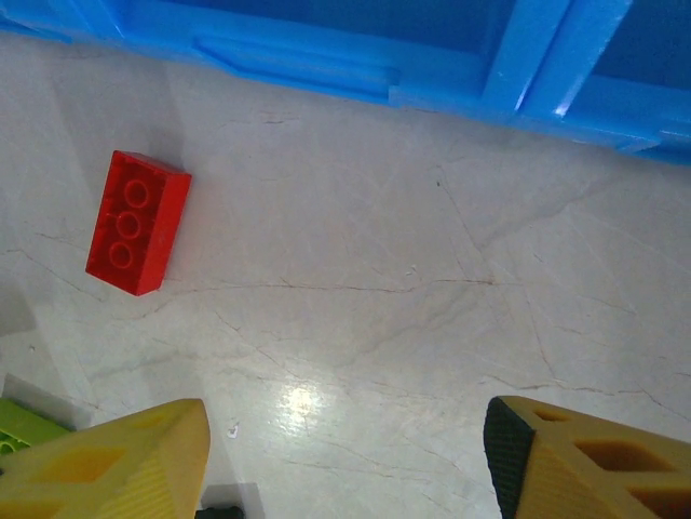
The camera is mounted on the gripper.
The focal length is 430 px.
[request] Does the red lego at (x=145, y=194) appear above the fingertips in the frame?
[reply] Yes.
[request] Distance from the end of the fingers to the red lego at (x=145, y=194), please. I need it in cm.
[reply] 16.1cm away.
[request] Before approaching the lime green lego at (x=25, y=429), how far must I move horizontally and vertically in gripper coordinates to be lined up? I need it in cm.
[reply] Go 18.8cm left and 12.7cm down.
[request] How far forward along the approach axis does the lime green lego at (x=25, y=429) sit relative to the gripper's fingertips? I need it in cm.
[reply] 11.0cm more.
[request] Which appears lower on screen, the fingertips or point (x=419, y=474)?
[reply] In the photo, point (x=419, y=474) appears lower than the fingertips.
